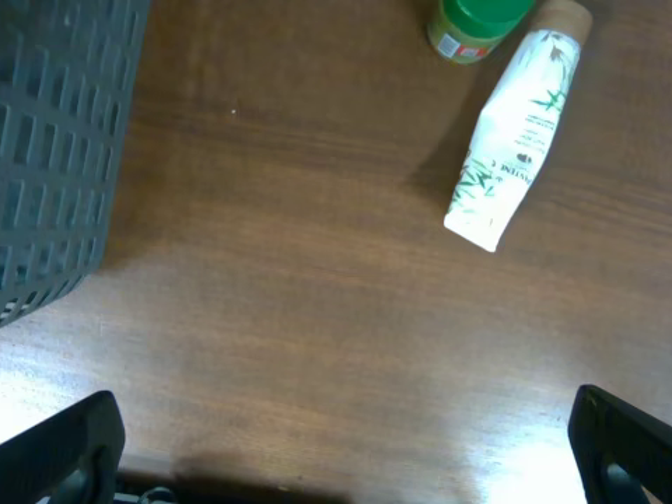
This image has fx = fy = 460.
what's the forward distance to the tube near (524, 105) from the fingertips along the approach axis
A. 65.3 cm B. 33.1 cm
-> B. 33.1 cm
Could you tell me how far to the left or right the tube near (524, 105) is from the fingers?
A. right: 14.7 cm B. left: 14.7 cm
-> A. right: 14.7 cm
